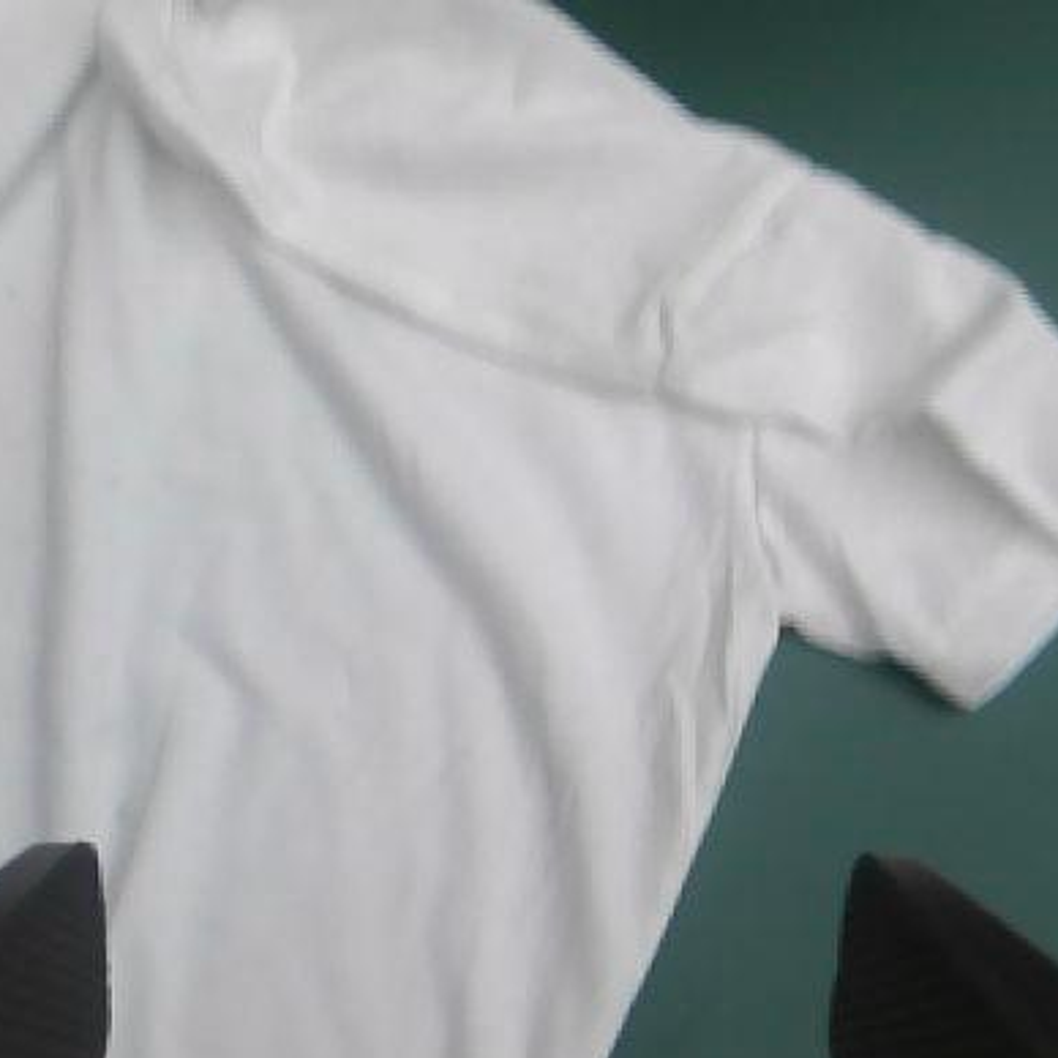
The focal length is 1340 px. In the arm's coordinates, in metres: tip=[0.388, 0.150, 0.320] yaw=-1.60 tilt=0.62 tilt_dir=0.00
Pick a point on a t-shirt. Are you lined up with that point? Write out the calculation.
T-shirt: pixel (282, 451)
Going straight down, the gripper lands at: (470, 947)
Offset right in the image ≈ -0.055 m
Offset up in the image ≈ 0.131 m
Image right, in the arm's axes = (cos(yaw), sin(yaw)) = (cos(-1.60), sin(-1.60)) = (-0.029, -1.000)
Image up, in the arm's axes = (-sin(yaw), cos(yaw)) = (1.000, -0.029)
Move = offset right * image right + offset up * image up = -0.055 * (-0.029, -1.000) + 0.131 * (1.000, -0.029) = (0.133, 0.051) m
New position = tip + move = (0.388, 0.150) + (0.133, 0.051) = (0.521, 0.201) m
Length of the move = sqrt(0.133^2 + 0.051^2) = 0.142 m
Lined up (within 0.02 m)? 0.142 >= 0.02, so no
